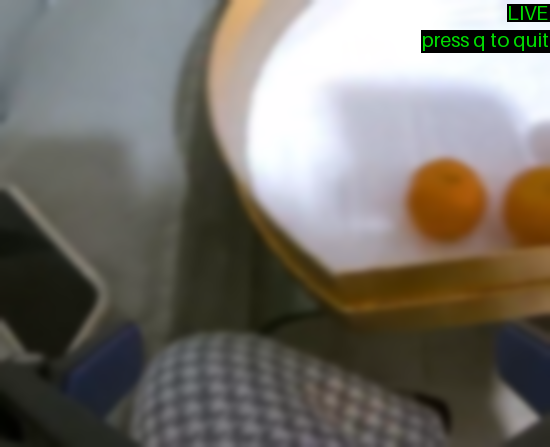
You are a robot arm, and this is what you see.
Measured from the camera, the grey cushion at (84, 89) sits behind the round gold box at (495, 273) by 21.0 cm.
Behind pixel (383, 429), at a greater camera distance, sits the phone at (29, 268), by 8.5 cm.
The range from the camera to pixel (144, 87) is 42.6 cm.
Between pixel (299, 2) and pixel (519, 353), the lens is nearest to pixel (519, 353).
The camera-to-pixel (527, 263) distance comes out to 22.7 cm.
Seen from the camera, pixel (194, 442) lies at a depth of 25.1 cm.
